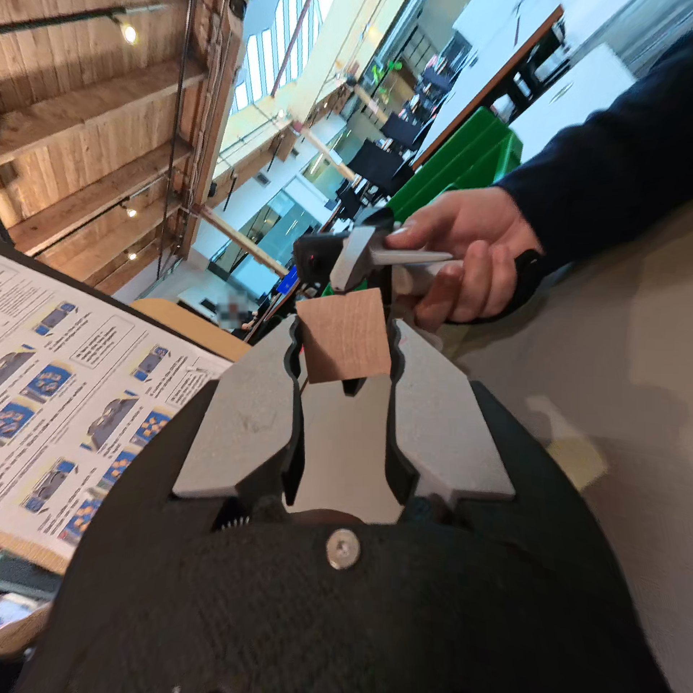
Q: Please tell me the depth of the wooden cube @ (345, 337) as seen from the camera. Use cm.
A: 13.1 centimetres
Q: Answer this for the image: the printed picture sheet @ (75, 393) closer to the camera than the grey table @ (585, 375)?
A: No
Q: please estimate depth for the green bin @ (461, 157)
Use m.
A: 0.436 metres
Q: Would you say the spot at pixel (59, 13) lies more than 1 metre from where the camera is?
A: Yes
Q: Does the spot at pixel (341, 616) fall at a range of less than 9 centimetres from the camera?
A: Yes
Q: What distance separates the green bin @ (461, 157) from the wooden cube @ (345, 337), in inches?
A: 17.7 inches
